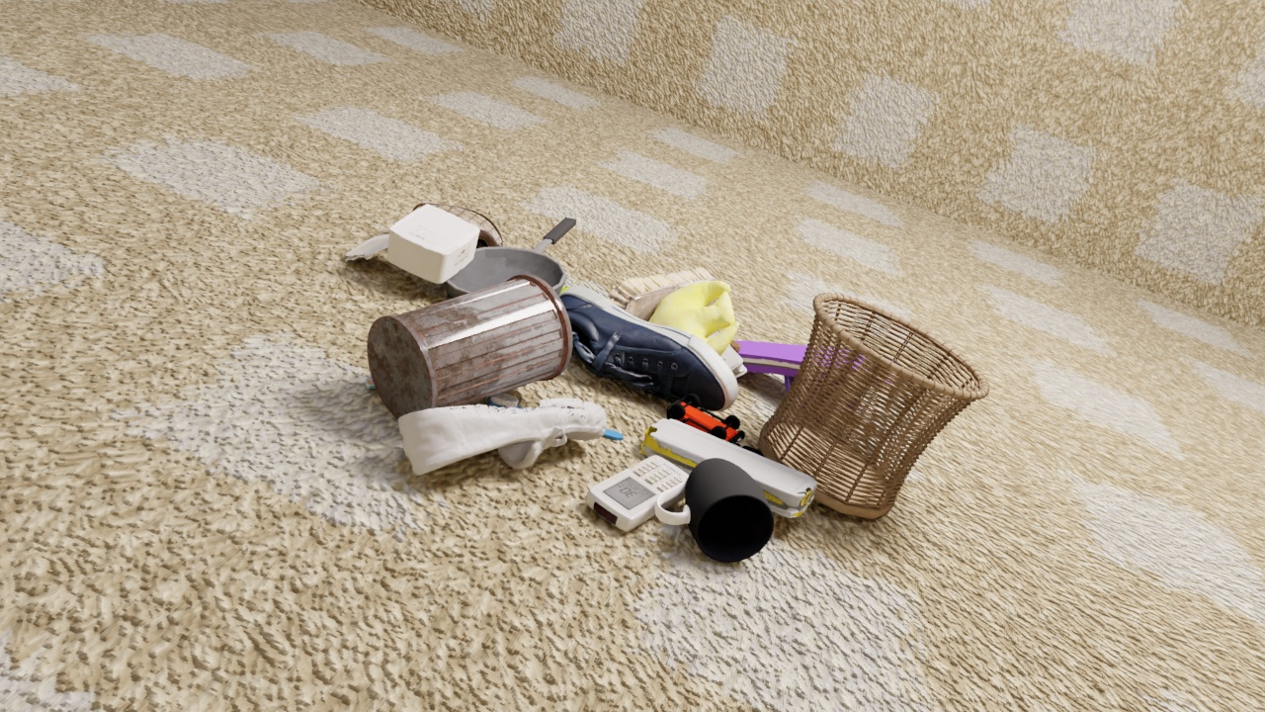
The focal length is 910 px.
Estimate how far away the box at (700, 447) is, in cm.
105.0
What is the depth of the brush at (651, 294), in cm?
141.9
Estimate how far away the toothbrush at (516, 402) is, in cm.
108.1
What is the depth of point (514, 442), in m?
0.93
